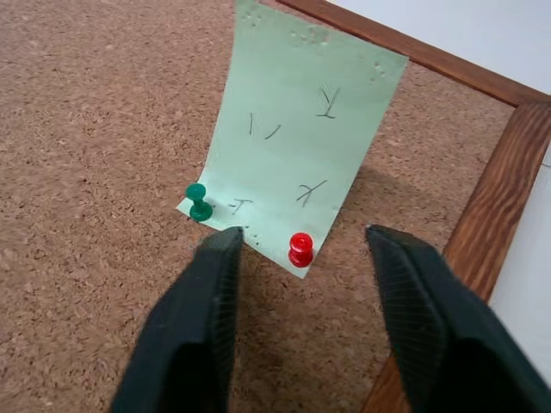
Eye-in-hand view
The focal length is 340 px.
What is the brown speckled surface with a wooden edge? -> It is a cork board with a wooden frame.
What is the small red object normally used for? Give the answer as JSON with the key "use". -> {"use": "fastening paper to a board"}
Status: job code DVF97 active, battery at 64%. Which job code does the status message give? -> Job code DVF97
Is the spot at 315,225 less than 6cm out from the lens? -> no
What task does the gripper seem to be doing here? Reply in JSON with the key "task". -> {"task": "pinning a paper note to a cork board or removing its pins"}
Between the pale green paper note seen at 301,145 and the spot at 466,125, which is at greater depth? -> the spot at 466,125
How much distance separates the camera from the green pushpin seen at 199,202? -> about 11cm
